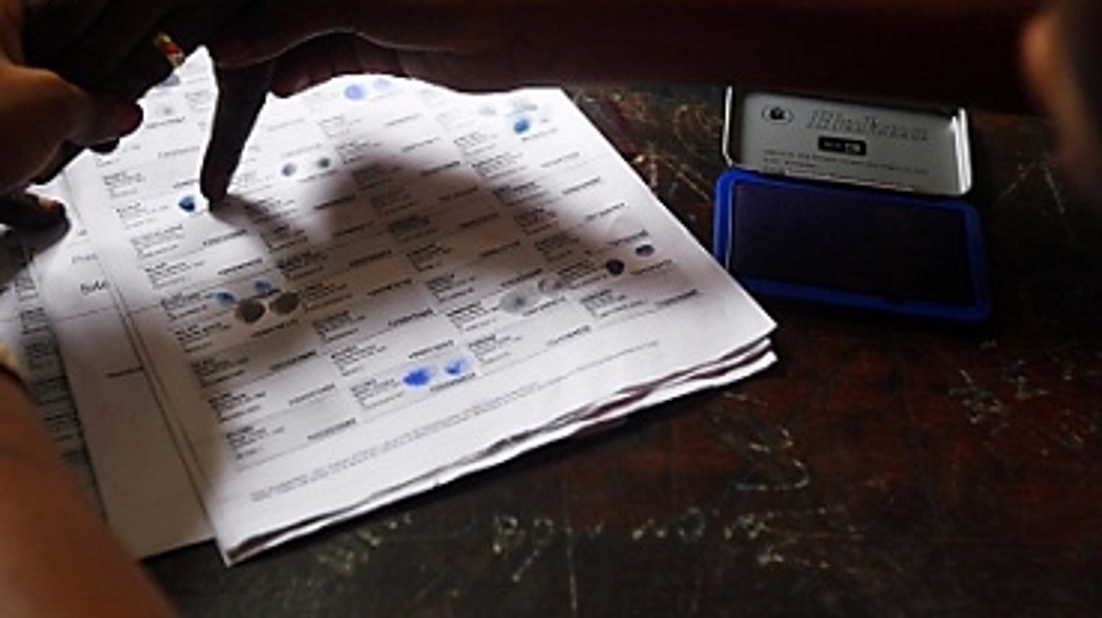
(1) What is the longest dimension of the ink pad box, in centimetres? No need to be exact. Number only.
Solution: 11
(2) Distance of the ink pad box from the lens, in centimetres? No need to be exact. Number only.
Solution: 87
